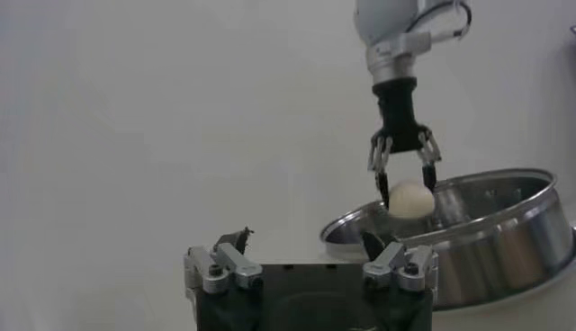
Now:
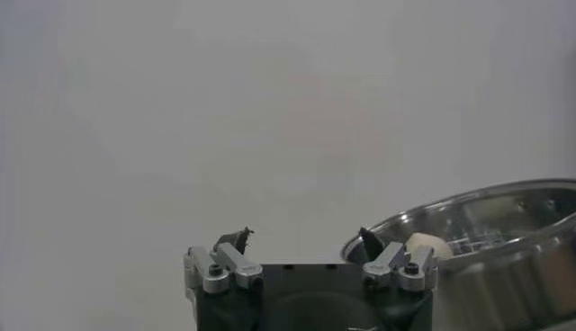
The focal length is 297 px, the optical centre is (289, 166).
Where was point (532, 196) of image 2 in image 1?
[500, 184]
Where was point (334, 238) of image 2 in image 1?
[315, 224]
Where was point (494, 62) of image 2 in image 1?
[475, 57]
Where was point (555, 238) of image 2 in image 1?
[514, 219]
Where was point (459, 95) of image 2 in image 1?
[440, 88]
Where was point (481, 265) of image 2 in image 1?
[447, 243]
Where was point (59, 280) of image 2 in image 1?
[36, 260]
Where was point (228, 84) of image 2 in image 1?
[213, 68]
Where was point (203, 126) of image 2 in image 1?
[187, 109]
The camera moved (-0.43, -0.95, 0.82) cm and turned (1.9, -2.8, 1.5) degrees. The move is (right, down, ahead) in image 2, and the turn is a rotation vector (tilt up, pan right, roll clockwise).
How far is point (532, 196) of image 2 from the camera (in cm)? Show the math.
In image 1: (500, 184)
Lens distortion: small
Corrected for the turn = (500, 184) rotated by (-1.9, 2.8, -1.5) degrees = (524, 189)
Disparity in x = 524 - 532 = -8 px, too small to triangulate
Depth by eye: about 40.2 cm
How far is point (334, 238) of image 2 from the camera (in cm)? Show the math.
In image 1: (315, 224)
Lens distortion: small
Corrected for the turn = (315, 224) rotated by (-1.9, 2.8, -1.5) degrees = (332, 234)
Disparity in y = 234 - 238 = -4 px, too small to triangulate
Depth by eye: about 66.9 cm
